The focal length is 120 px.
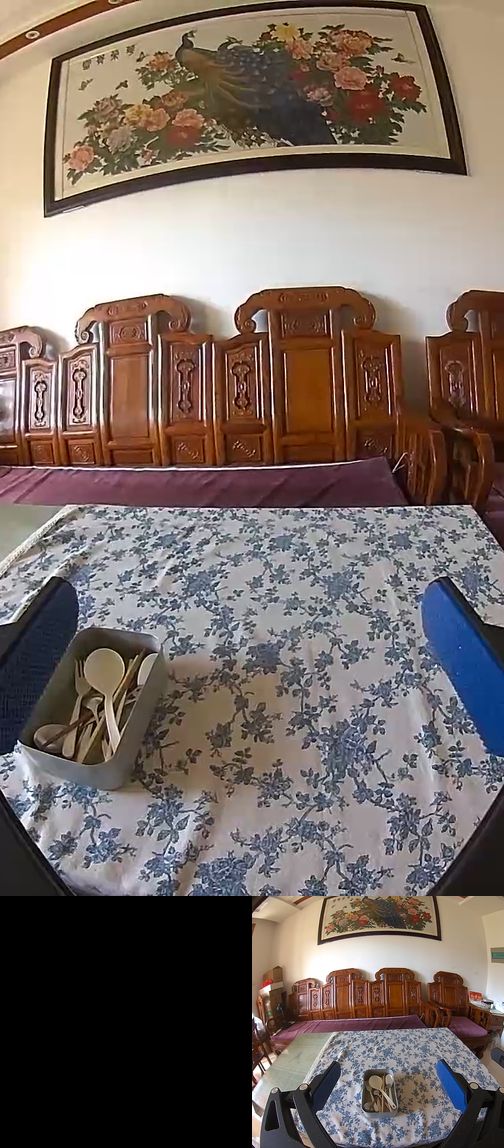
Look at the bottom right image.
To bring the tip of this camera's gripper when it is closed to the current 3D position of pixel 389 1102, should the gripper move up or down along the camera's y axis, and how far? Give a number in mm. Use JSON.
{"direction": "down", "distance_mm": 248}

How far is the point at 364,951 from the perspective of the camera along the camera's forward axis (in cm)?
142.5

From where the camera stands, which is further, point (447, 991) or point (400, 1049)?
point (447, 991)

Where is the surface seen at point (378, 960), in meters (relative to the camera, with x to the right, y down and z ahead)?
(-0.006, -0.838, 1.466)

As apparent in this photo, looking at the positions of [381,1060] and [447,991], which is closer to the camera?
[381,1060]

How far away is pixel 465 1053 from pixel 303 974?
7.280ft

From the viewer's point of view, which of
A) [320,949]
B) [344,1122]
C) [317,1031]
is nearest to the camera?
[344,1122]

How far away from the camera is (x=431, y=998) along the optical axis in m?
1.51

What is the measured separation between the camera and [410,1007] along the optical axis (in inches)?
60.76

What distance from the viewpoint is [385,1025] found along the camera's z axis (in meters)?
1.31

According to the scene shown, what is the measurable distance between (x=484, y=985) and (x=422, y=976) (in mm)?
1251

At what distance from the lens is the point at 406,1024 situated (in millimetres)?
1290

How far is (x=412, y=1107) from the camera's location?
344 mm

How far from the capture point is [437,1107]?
31.8 centimetres

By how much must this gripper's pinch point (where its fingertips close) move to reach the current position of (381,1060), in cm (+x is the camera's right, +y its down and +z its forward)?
(0.3, 16.5, 49.2)

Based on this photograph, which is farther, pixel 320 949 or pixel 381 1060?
pixel 320 949

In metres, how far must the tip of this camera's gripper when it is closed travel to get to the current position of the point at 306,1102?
0.10

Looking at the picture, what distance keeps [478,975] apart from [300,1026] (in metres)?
2.92

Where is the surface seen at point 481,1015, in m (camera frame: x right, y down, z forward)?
(1.359, -0.111, 1.126)

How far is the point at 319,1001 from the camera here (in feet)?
5.23

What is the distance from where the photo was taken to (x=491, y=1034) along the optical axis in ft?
3.90

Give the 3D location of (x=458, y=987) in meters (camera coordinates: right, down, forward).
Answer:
(1.205, -0.535, 1.442)

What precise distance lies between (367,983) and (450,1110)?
5.092 feet

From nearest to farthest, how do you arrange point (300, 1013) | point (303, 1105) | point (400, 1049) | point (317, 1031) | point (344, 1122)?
point (303, 1105)
point (344, 1122)
point (400, 1049)
point (317, 1031)
point (300, 1013)

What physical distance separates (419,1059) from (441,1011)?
747mm

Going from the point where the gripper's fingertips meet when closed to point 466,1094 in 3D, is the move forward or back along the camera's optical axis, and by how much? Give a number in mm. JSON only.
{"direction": "back", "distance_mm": 76}

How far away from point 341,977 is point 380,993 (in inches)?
23.32
